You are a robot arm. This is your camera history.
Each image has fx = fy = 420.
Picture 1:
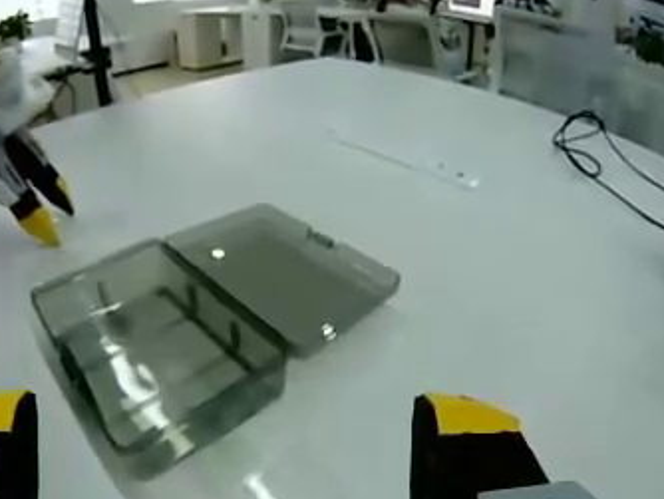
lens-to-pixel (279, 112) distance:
75.2 centimeters.
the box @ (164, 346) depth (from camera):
28.3 centimeters.
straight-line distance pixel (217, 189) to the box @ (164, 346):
25.2 centimeters.
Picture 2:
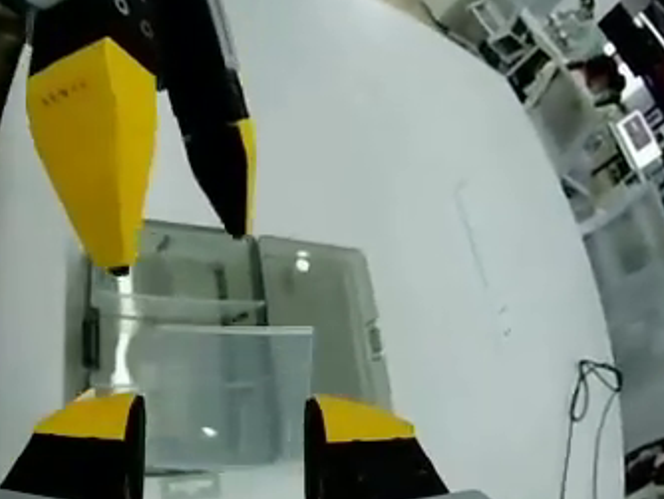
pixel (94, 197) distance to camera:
7.3 centimeters.
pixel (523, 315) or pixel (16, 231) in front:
Pixel (16, 231).
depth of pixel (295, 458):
25.3 centimeters.
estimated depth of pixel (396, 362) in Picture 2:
39.5 centimeters.
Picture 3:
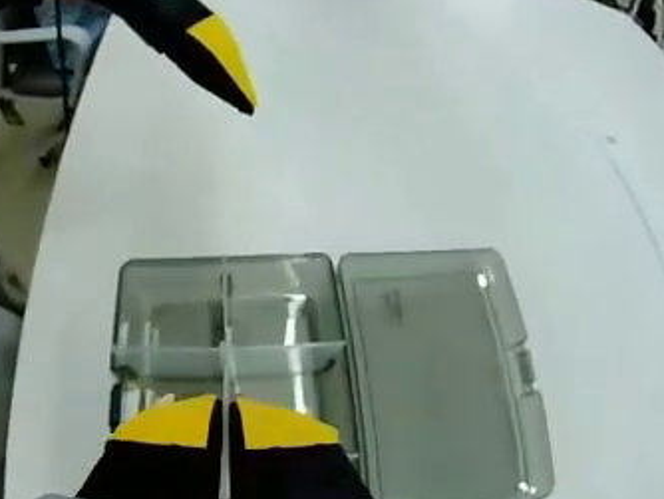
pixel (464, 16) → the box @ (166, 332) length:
55.5 centimeters.
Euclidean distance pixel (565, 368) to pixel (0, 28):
116.9 centimeters.
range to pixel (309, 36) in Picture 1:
338.8 centimeters.
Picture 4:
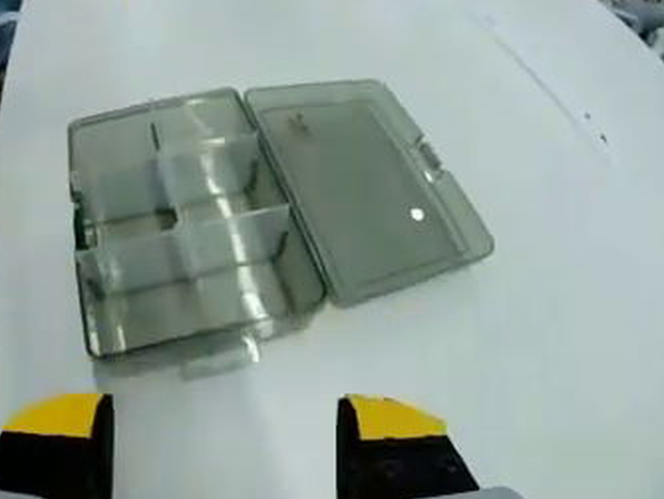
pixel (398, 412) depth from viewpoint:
9.9 centimeters.
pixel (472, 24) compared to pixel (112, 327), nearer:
Pixel (112, 327).
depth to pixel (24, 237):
22.0 centimeters.
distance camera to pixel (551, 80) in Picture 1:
144.1 centimeters.
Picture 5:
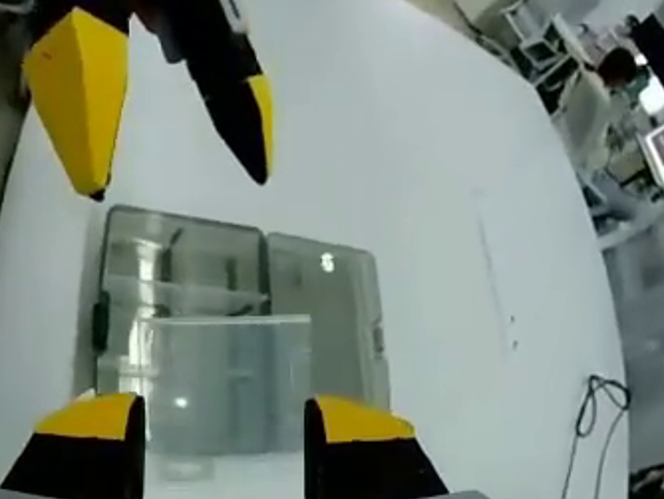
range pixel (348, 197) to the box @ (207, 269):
18.2 centimeters.
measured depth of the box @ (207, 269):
31.7 centimeters.
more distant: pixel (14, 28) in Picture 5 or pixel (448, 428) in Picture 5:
Pixel (14, 28) in Picture 5.
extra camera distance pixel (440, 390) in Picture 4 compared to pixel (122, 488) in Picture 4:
6.3 centimeters.
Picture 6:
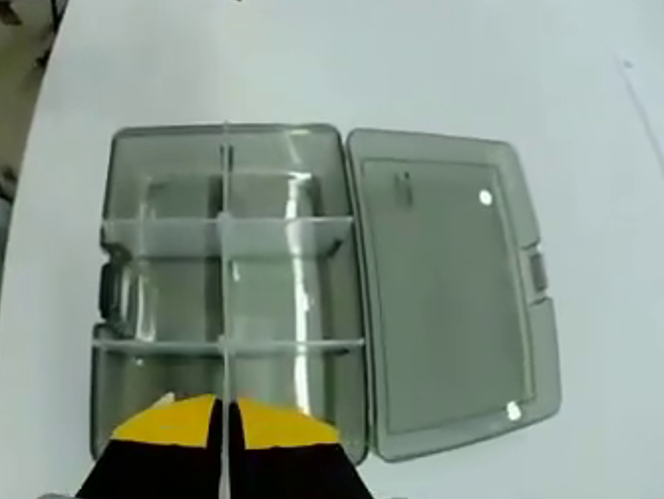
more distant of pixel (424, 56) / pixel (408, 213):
Pixel (424, 56).
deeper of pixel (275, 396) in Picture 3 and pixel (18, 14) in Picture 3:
Pixel (18, 14) in Picture 3.
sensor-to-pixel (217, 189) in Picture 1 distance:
48.9 centimeters.
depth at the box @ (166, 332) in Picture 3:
23.1 centimeters.
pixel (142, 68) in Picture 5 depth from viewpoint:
34.9 centimeters.
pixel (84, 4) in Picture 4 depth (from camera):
36.8 centimeters.
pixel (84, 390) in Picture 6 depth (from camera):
18.2 centimeters.
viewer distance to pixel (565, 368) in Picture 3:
26.5 centimeters.
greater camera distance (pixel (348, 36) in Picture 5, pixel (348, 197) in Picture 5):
Pixel (348, 36) in Picture 5.
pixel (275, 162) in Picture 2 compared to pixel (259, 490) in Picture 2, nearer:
Pixel (259, 490) in Picture 2.
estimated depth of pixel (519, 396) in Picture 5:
50.7 centimeters.
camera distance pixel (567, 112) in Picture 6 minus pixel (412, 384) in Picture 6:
12.1 centimeters.
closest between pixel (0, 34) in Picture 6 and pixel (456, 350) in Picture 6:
Pixel (456, 350) in Picture 6.
